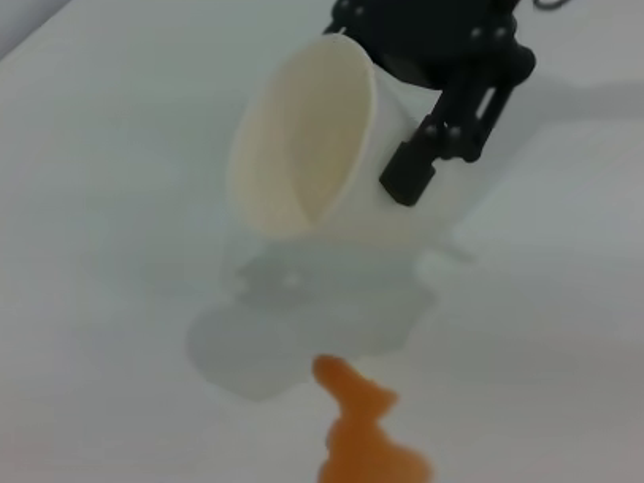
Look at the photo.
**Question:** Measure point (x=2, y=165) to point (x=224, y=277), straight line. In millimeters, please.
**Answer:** about 198 millimeters

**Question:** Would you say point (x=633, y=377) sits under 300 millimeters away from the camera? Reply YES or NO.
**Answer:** NO

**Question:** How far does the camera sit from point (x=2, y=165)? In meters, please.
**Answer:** about 0.593 meters

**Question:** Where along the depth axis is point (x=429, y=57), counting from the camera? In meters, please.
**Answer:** about 0.383 meters

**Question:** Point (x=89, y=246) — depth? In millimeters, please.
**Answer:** about 511 millimeters

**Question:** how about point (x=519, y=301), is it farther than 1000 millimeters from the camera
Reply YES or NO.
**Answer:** NO

